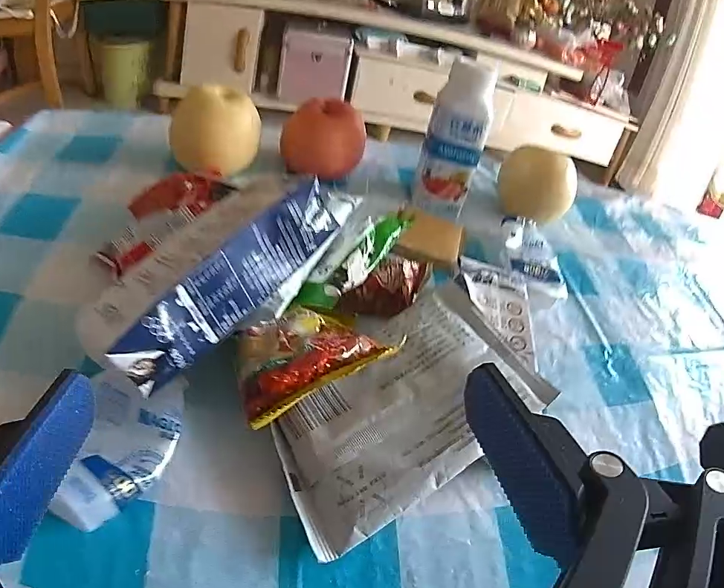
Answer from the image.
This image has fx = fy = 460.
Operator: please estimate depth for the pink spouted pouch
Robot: The camera can't see the pink spouted pouch from here.
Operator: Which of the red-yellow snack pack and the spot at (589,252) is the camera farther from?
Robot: The spot at (589,252).
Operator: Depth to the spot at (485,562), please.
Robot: Roughly 19.3cm.
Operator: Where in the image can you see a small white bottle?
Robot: (125,451)
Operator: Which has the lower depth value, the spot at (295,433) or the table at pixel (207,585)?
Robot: The table at pixel (207,585).
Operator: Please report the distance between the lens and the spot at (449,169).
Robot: Roughly 37.6cm.
